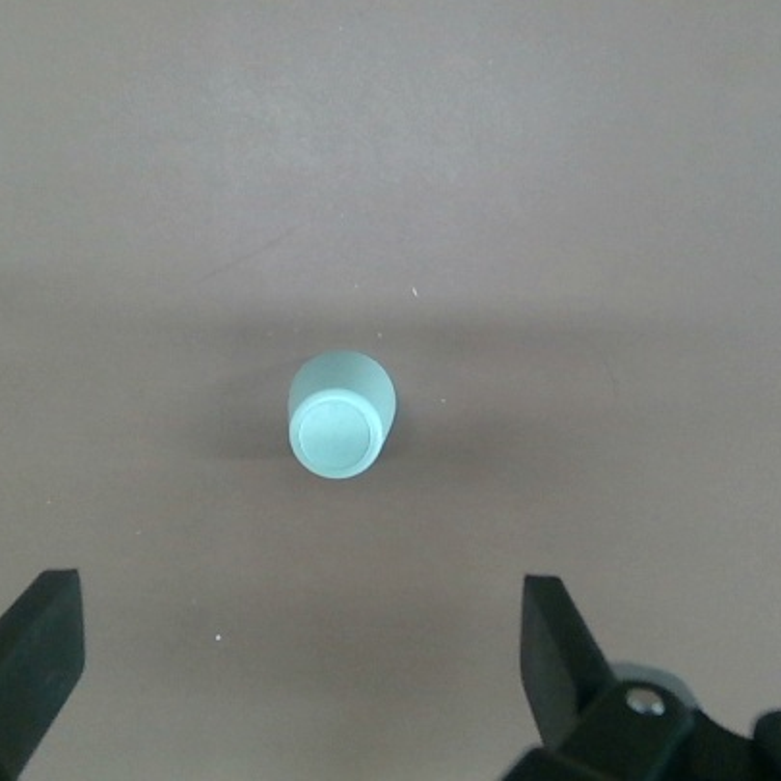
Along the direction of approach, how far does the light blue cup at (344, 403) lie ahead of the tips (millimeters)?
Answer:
Approximately 281 mm.
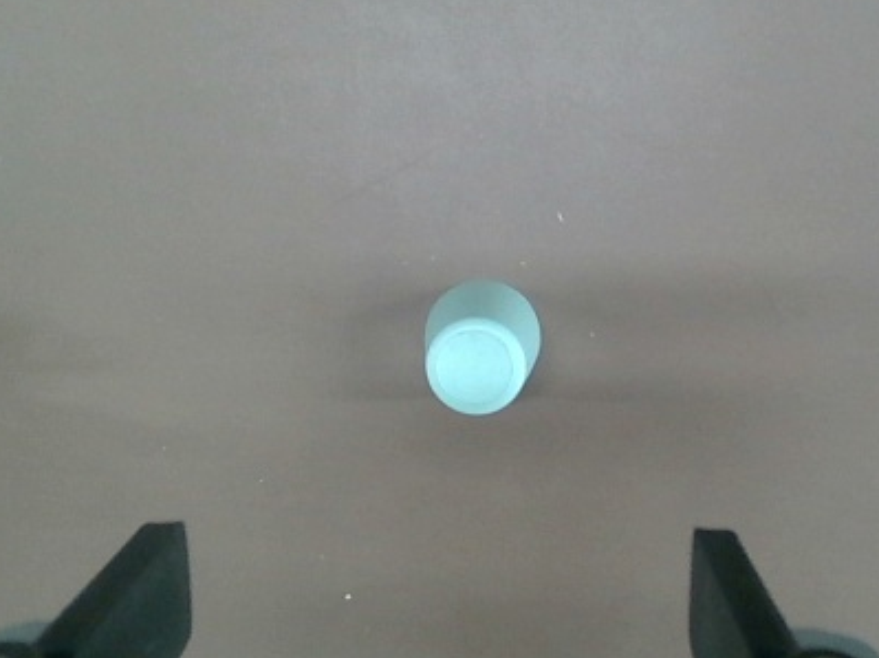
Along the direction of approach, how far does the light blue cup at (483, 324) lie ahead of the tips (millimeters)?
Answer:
Approximately 313 mm.
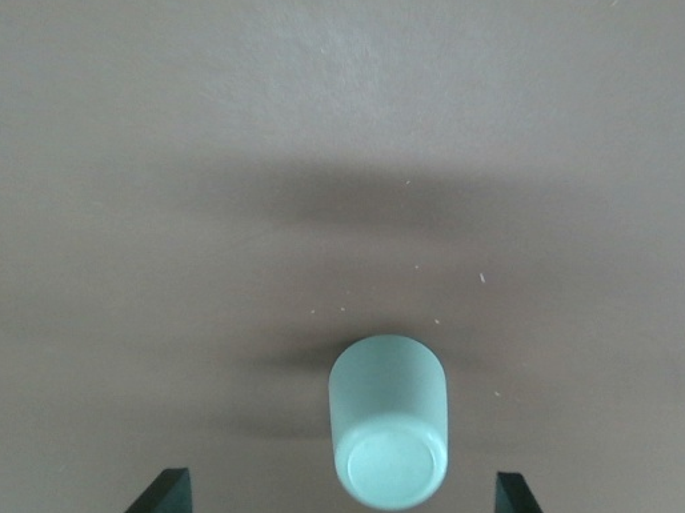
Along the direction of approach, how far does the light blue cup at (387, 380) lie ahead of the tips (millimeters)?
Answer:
Approximately 116 mm.
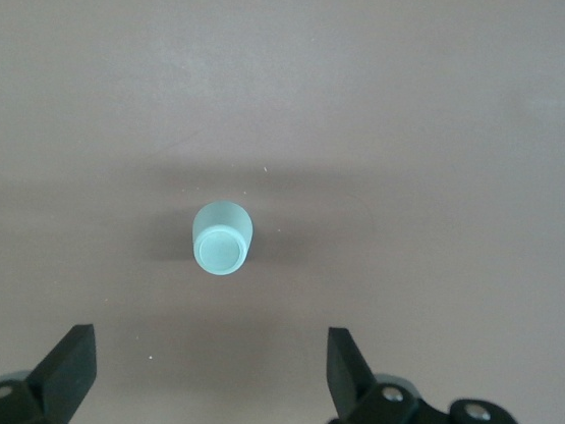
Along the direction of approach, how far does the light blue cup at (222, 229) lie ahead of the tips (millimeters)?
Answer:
Approximately 251 mm.
